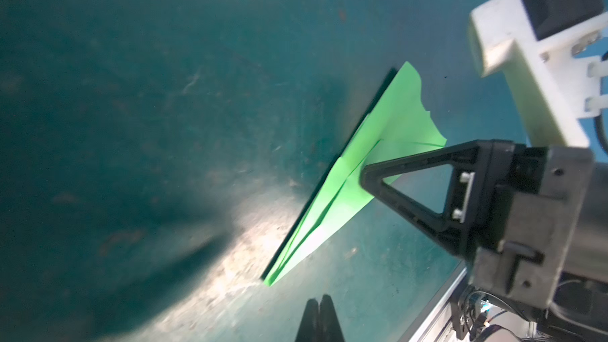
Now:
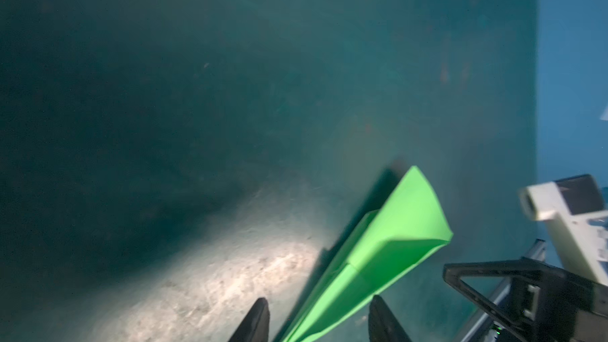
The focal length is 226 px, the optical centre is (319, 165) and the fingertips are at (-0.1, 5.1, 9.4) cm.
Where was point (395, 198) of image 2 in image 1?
[386, 100]
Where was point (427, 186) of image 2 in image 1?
[419, 83]
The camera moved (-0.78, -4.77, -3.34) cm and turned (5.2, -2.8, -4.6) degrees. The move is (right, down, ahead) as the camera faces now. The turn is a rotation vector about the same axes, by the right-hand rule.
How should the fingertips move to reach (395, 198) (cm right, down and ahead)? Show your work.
Match in image 1: (386, 100)
Lens distortion: small, but non-square pixels can throw off triangulation
Depth by eye ≈ 20.6 cm
Right of the camera ≈ 6.9 cm
Down from the camera ≈ 2.8 cm
From the fingertips = (right, down, depth) - fingertips = (6.9, 2.8, 20.6) - (-0.1, 5.1, 9.4) = (7.0, -2.3, 11.2) cm
Between the fingers? no
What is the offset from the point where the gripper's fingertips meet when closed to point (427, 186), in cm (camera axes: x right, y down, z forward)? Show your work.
Match in image 1: (419, 83)
Lens distortion: small, but non-square pixels can throw off triangulation
Depth by eye ≈ 22.4 cm
Right of the camera ≈ 10.7 cm
Down from the camera ≈ 1.9 cm
From the fingertips = (right, down, depth) - fingertips = (10.7, 1.9, 22.4) - (-0.1, 5.1, 9.4) = (10.8, -3.2, 13.0) cm
Between the fingers? no
